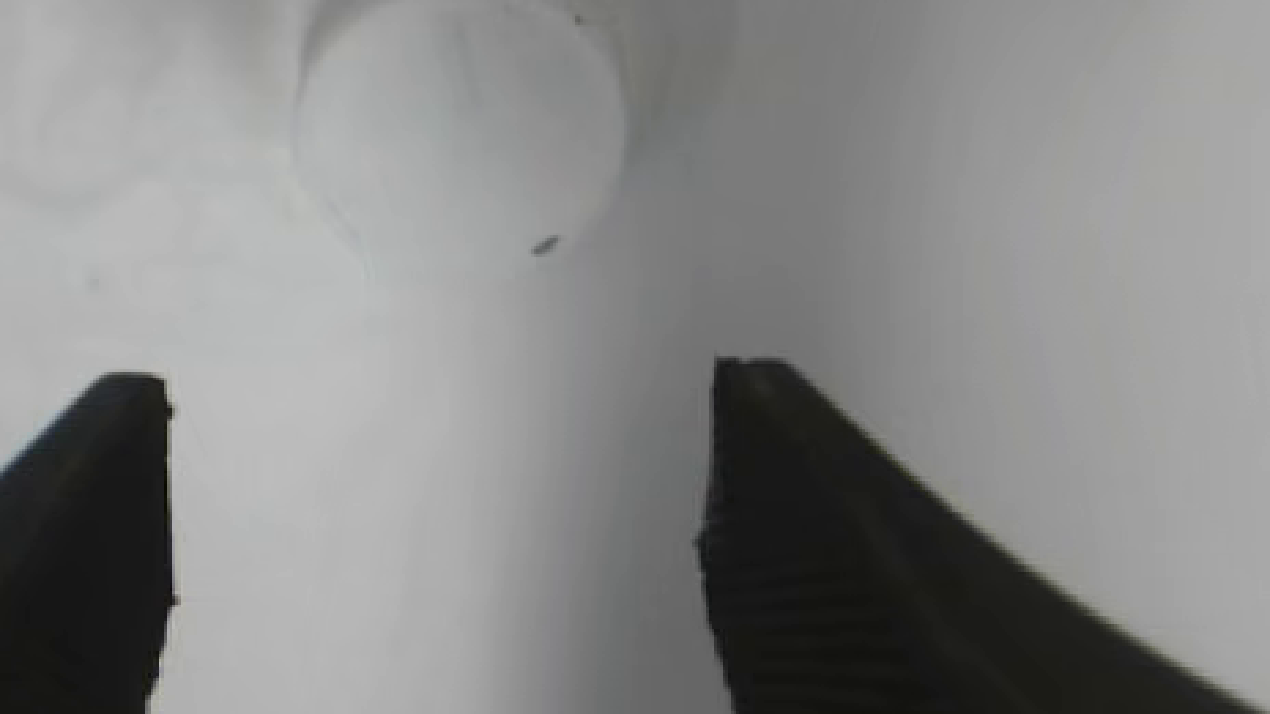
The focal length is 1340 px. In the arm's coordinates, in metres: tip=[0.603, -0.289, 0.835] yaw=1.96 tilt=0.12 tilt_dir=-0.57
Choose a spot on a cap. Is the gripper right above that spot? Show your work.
Cap: at (458, 113)
Where the gripper would land: (473, 202)
Error right in the image: about -0.002 m
Error up in the image: about 0.012 m
Image right, in the arm's axes = (cos(yaw), sin(yaw)) = (cos(1.96), sin(1.96)) = (-0.379, 0.925)
Image up, in the arm's axes = (-sin(yaw), cos(yaw)) = (-0.925, -0.379)
Move = error right * image right + error up * image up = -0.002 * (-0.379, 0.925) + 0.012 * (-0.925, -0.379) = (-0.010, -0.006) m
Goal = tip + move = (0.603, -0.289) + (-0.010, -0.006) = (0.593, -0.295) m
Distance to move = sqrt((-0.010)^2 + (-0.006)^2) = 0.012 m
Lined up (within 0.02 m)? 0.012 < 0.02, so yes
